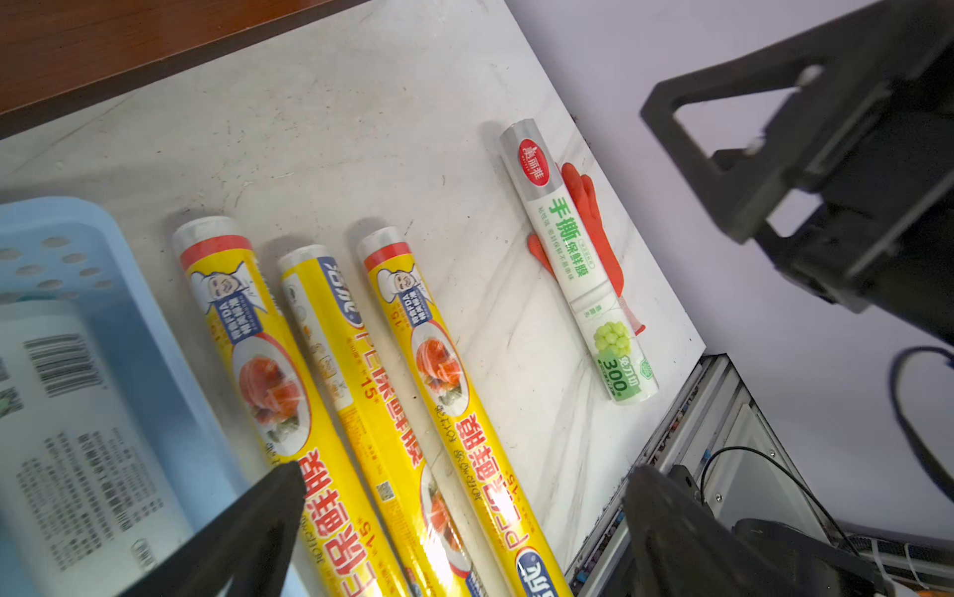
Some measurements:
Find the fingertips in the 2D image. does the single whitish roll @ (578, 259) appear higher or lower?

higher

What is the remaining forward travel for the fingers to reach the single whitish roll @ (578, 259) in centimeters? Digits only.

26.5

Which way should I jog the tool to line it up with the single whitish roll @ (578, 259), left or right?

right

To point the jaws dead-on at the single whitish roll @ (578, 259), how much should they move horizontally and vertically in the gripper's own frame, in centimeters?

right: 11.2, down: 4.0

